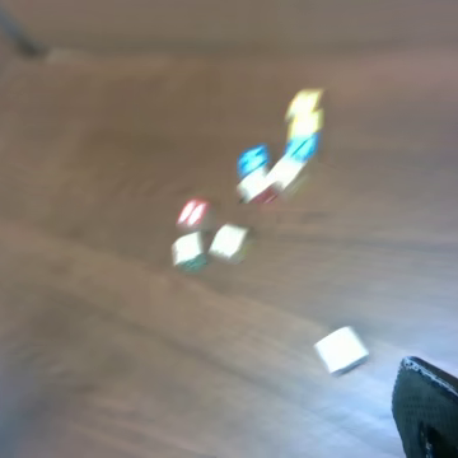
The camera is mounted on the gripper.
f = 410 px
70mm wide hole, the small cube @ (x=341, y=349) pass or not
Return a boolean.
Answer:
true
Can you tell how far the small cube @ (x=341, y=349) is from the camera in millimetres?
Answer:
378mm
